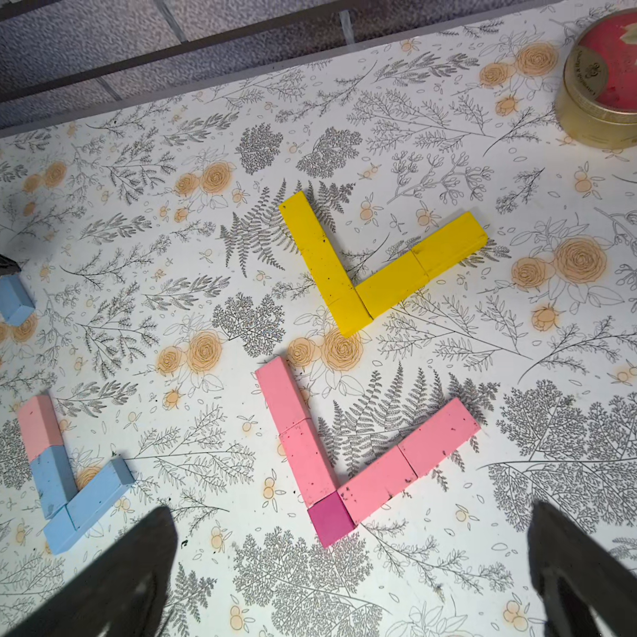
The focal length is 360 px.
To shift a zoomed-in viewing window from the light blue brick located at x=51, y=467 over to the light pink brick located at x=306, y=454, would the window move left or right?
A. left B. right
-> B. right
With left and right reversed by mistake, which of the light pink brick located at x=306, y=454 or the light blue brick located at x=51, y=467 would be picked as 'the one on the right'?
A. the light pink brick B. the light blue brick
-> B. the light blue brick
